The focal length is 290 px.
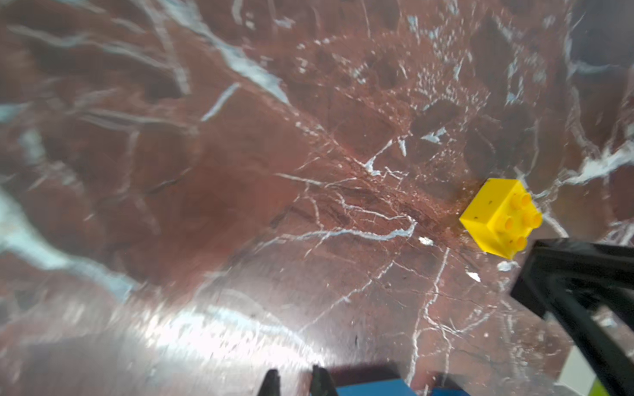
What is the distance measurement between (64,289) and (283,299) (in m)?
0.094

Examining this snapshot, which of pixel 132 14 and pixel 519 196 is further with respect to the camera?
pixel 519 196

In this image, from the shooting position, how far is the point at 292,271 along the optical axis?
146 millimetres

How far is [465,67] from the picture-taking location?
174 millimetres

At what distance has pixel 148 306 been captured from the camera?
0.120 meters

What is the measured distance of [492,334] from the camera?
21.3cm

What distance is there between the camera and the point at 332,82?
14.3 centimetres

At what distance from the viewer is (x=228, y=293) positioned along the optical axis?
13.4 centimetres

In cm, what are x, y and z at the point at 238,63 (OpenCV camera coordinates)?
(-3.4, -5.4, 12.5)

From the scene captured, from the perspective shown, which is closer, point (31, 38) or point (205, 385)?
point (31, 38)

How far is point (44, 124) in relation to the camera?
3.93 inches

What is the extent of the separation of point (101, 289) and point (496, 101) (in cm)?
22.8

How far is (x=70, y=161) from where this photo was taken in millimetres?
104

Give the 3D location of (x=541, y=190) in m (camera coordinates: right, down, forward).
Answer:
(0.154, -0.004, 0.214)

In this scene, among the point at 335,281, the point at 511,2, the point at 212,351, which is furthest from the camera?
the point at 511,2

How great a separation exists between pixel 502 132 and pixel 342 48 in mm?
117

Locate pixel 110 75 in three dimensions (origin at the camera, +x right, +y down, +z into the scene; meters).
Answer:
(-0.079, -0.043, 0.107)

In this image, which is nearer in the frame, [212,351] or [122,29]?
[122,29]

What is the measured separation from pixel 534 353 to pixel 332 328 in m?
0.186

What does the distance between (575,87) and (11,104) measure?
306 mm

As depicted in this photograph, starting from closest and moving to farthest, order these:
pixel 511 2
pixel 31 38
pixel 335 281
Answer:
pixel 31 38, pixel 335 281, pixel 511 2

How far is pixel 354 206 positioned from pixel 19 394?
164 mm

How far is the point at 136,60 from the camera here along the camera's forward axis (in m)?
0.110
